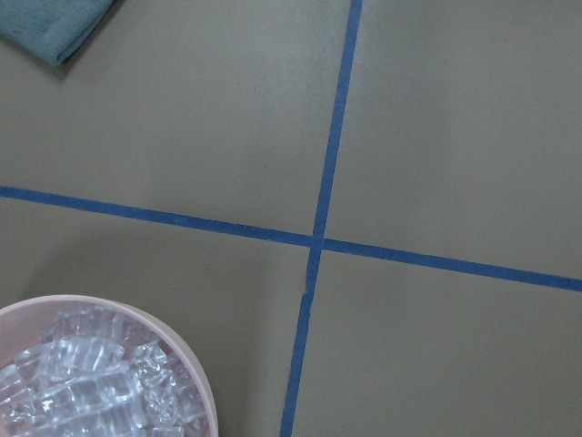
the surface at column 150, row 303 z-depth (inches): 14
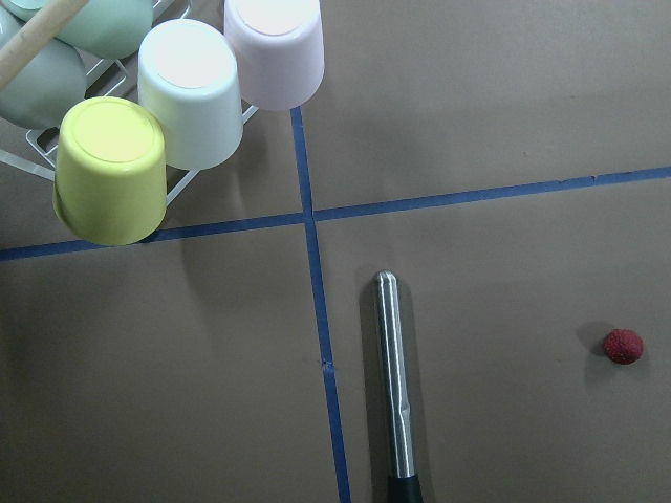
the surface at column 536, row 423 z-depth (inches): 17
